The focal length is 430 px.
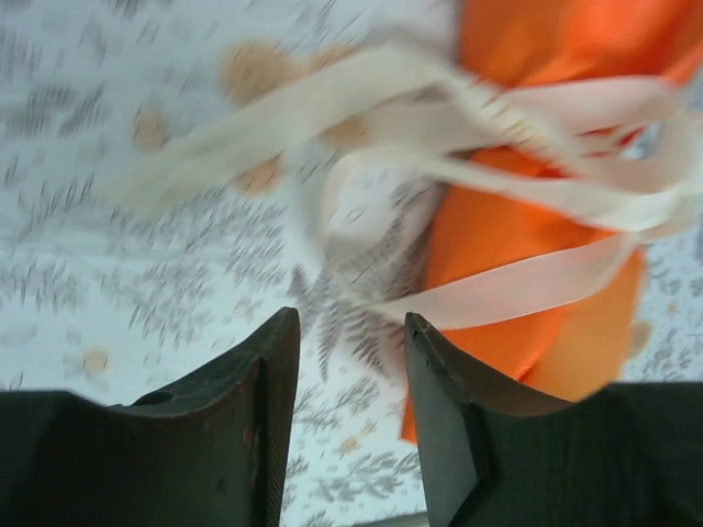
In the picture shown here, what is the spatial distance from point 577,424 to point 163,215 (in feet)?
0.572

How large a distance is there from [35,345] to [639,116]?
0.272 meters

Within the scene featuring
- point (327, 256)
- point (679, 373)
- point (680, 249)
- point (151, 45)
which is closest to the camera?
point (151, 45)

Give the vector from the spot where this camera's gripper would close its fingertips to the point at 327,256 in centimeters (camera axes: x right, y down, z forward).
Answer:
(-1.1, -2.3, 7.2)

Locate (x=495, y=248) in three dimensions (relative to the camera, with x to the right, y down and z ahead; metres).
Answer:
(0.070, -0.007, 0.203)

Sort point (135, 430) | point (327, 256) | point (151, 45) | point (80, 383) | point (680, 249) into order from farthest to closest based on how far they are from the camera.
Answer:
point (680, 249), point (327, 256), point (80, 383), point (151, 45), point (135, 430)

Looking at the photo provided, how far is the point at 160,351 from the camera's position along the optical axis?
7.66 inches

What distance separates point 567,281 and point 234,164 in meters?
0.156

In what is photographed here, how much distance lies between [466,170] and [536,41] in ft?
0.202

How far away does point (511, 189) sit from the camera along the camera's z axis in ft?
0.631

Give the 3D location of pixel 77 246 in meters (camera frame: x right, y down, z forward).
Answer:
(-0.106, -0.007, 0.168)

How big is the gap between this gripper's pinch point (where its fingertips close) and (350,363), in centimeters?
10.5

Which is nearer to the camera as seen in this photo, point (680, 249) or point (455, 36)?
point (455, 36)

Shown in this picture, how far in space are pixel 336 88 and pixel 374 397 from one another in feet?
0.580

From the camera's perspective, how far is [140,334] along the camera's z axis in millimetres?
188

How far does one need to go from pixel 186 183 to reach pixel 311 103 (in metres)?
0.067

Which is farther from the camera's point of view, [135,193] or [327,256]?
[327,256]

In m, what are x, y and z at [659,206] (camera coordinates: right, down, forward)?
(0.129, -0.024, 0.175)

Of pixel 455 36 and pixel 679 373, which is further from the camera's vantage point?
pixel 679 373

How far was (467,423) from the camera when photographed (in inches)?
2.79

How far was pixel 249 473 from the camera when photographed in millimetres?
87

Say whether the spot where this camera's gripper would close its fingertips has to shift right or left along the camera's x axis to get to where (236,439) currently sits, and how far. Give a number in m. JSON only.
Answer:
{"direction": "left", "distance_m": 0.021}

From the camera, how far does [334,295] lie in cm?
23.0

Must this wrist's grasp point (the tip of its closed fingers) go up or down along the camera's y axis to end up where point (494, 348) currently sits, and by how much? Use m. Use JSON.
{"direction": "down", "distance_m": 0.020}

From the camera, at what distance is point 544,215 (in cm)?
19.9

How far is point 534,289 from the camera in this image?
0.194 m

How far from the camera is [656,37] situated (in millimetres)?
189
